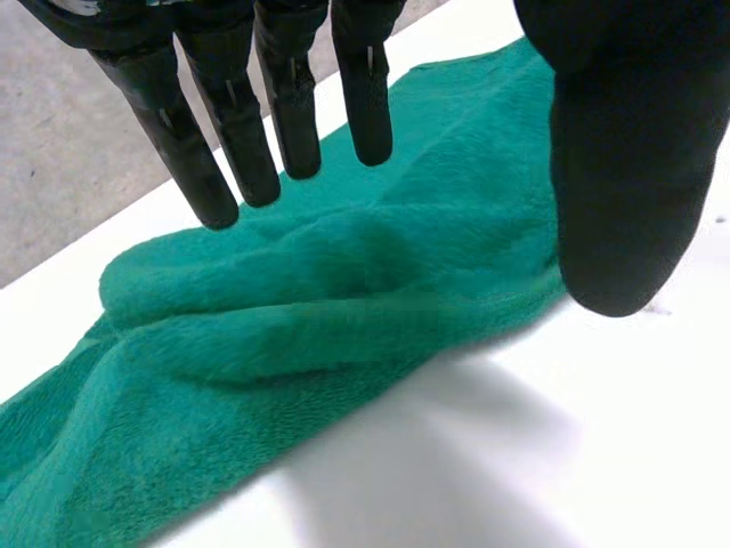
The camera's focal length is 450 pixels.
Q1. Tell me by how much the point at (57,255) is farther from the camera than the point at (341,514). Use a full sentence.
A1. Relative to the camera, the point at (57,255) is deeper than the point at (341,514) by 377 millimeters.

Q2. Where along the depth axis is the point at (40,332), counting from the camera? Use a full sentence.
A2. Relative to the camera, the point at (40,332) sits at a depth of 460 millimeters.

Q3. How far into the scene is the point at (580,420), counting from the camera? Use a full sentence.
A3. The estimated depth of the point at (580,420) from the camera is 237 millimeters.

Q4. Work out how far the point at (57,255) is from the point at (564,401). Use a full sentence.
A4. The distance from the point at (57,255) to the point at (564,401) is 661 millimeters.

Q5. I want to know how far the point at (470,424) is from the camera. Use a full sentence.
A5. The camera sees the point at (470,424) at a depth of 253 millimeters.

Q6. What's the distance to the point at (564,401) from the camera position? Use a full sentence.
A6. The estimated depth of the point at (564,401) from the camera is 246 millimeters.

